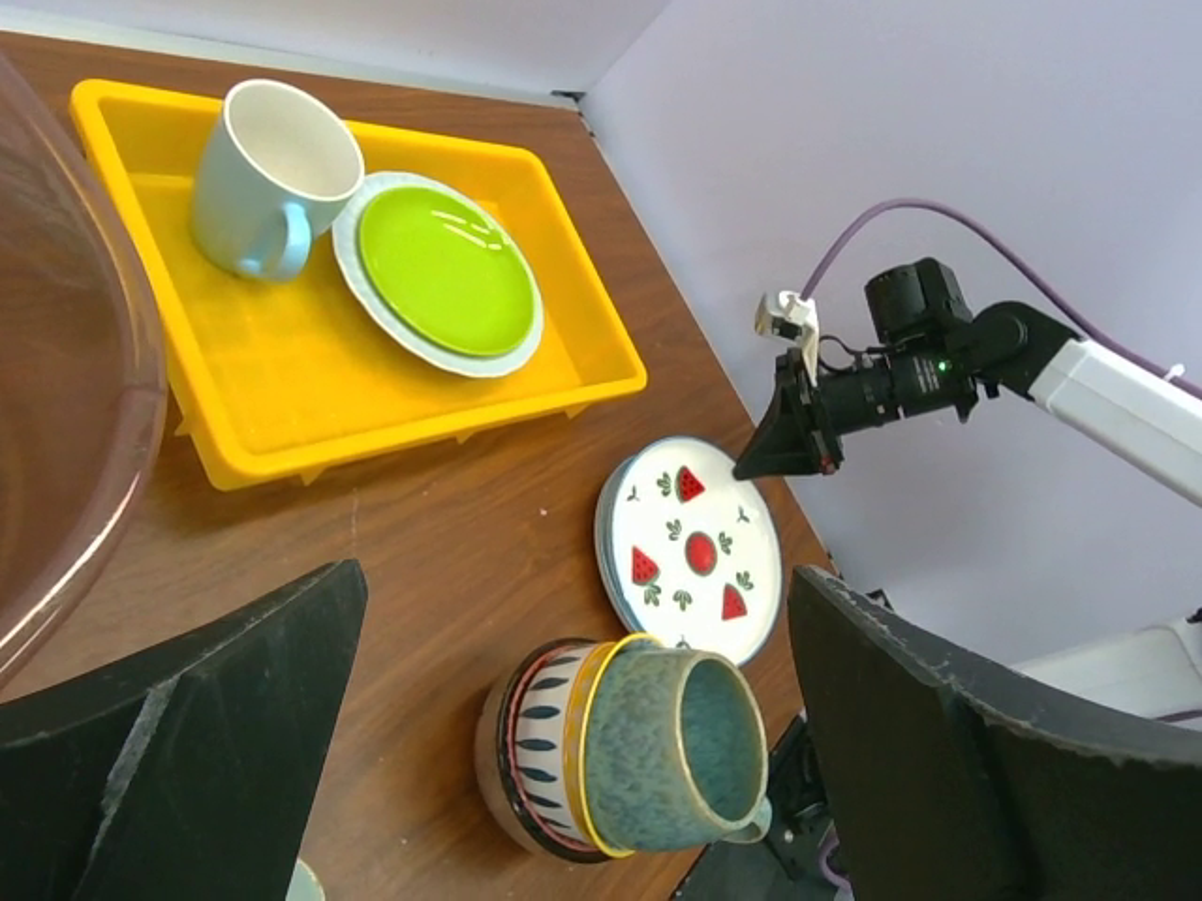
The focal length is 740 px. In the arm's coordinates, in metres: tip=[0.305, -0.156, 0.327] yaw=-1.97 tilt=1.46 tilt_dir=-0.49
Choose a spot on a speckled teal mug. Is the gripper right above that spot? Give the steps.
Speckled teal mug: at (673, 733)
Where the gripper would land: (173, 786)
Gap right in the picture ~ 0.184 m
Gap up in the picture ~ 0.024 m
Picture right, in the arm's axes = (cos(yaw), sin(yaw)) = (cos(-1.97), sin(-1.97)) = (-0.389, -0.921)
Picture up, in the arm's axes = (-sin(yaw), cos(yaw)) = (0.921, -0.389)
Move = gap right * picture right + gap up * picture up = 0.184 * (-0.389, -0.921) + 0.024 * (0.921, -0.389) = (-0.049, -0.179) m
Goal = tip + move = (0.305, -0.156) + (-0.049, -0.179) = (0.256, -0.335) m
Length of the move = sqrt((-0.049)**2 + (-0.179)**2) = 0.186 m
Lined up (within 0.02 m)? 0.186 >= 0.02, so no
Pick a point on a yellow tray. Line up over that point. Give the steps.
Yellow tray: at (290, 385)
Where the gripper would land: (173, 786)
Gap right in the picture ~ -0.002 m
Gap up in the picture ~ 0.241 m
Picture right, in the arm's axes = (cos(yaw), sin(yaw)) = (cos(-1.97), sin(-1.97)) = (-0.389, -0.921)
Picture up, in the arm's axes = (-sin(yaw), cos(yaw)) = (0.921, -0.389)
Move = gap right * picture right + gap up * picture up = -0.002 * (-0.389, -0.921) + 0.241 * (0.921, -0.389) = (0.223, -0.092) m
Goal = tip + move = (0.305, -0.156) + (0.223, -0.092) = (0.528, -0.248) m
Length of the move = sqrt(0.223**2 + (-0.092)**2) = 0.241 m
Lined up already (within 0.02 m)? 0.241 >= 0.02, so no
